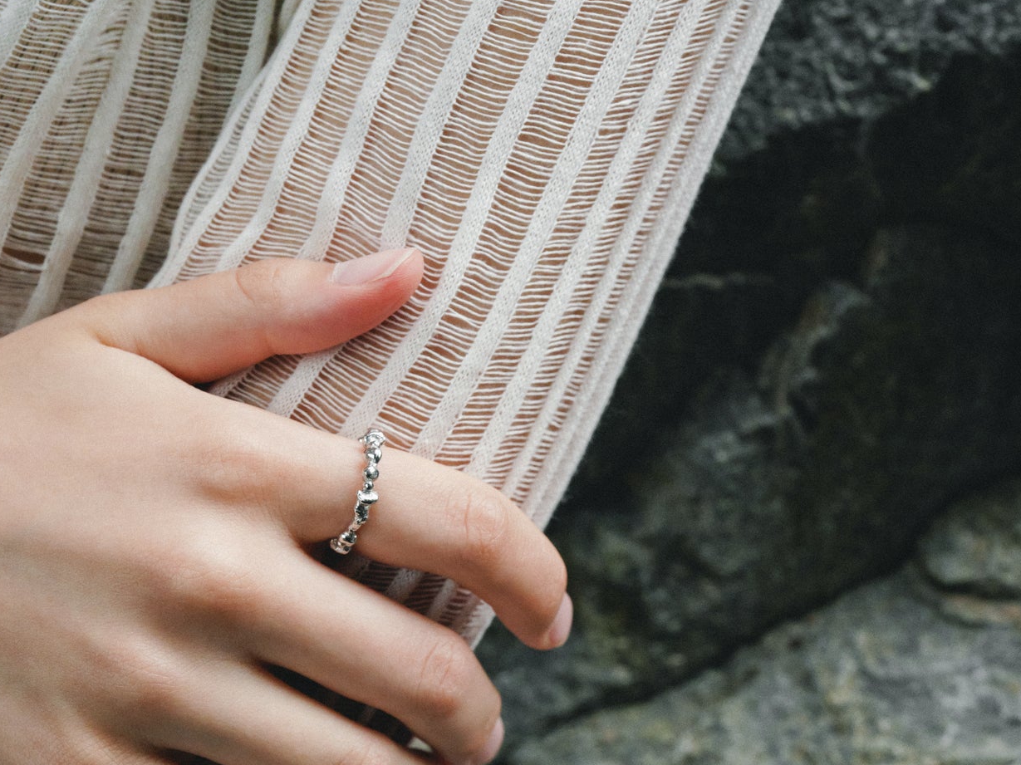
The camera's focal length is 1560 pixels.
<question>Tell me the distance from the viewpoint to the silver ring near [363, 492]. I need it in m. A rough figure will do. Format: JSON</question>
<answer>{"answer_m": 0.21}</answer>
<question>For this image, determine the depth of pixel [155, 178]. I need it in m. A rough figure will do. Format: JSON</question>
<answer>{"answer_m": 0.25}</answer>
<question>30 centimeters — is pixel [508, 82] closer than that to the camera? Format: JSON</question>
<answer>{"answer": true}</answer>
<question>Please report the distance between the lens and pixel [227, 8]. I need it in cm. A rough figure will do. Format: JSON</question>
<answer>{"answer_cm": 24}</answer>
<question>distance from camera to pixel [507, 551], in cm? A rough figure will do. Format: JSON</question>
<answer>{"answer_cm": 22}</answer>
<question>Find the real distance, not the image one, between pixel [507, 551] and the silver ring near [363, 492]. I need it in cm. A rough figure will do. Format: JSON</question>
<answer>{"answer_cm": 2}</answer>
